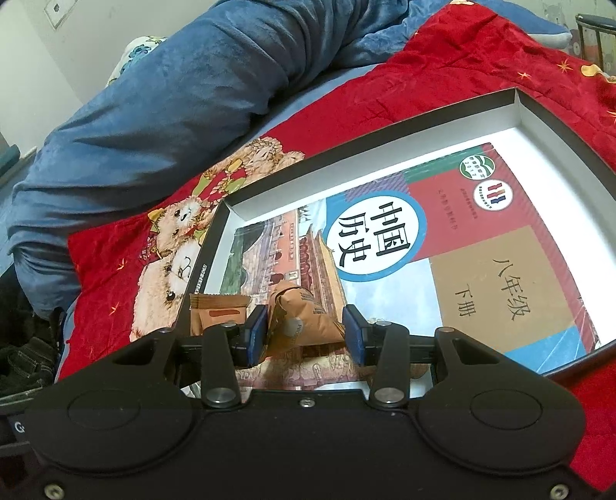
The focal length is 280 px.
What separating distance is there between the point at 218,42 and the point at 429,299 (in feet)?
1.711

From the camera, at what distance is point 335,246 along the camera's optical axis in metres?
0.216

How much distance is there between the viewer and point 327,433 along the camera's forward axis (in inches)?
1.77

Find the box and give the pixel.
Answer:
(216, 227)

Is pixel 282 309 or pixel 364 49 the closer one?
pixel 282 309

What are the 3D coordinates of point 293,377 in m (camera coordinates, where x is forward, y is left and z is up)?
(0.162, 0.008, -0.083)

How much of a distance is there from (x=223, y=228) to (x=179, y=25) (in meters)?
1.020

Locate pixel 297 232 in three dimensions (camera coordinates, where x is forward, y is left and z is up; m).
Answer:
(0.248, 0.007, 0.008)

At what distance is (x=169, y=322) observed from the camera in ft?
0.891

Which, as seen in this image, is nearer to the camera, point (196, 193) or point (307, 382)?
point (307, 382)

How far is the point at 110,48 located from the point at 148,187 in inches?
35.81

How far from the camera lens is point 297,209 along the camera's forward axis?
10.60 inches

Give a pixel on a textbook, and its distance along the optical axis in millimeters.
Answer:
(443, 246), 167 millimeters

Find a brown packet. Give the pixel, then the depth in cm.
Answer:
[308, 319], 13.0 cm

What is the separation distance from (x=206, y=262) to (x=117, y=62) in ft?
3.925

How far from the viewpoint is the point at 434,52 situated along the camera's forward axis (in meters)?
0.371

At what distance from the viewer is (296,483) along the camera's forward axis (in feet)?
0.108

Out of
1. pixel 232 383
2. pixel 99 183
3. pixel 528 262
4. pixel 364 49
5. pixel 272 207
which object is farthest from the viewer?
pixel 364 49

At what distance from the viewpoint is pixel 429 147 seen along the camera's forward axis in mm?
222

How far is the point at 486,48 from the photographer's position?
0.299 metres
